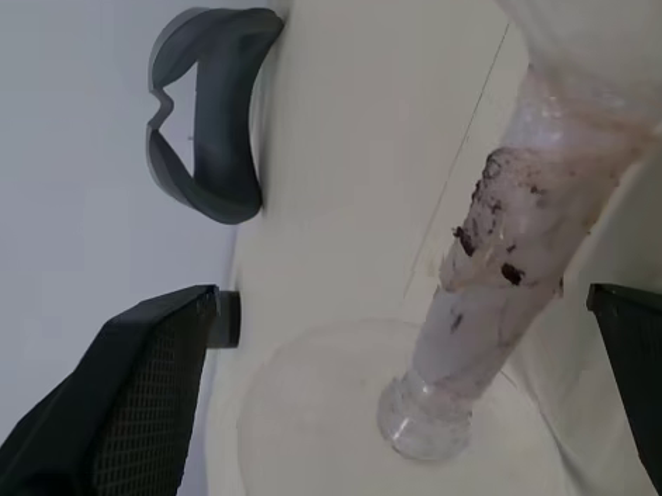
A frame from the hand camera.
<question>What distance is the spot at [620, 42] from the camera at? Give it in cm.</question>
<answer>7.0 cm.</answer>
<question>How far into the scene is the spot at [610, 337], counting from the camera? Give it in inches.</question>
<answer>3.6 in.</answer>
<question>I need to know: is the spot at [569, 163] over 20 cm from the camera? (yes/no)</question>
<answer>No.</answer>
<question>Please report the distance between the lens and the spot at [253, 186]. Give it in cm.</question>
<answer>45.9 cm.</answer>
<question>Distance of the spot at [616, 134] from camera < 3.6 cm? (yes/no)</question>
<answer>No.</answer>
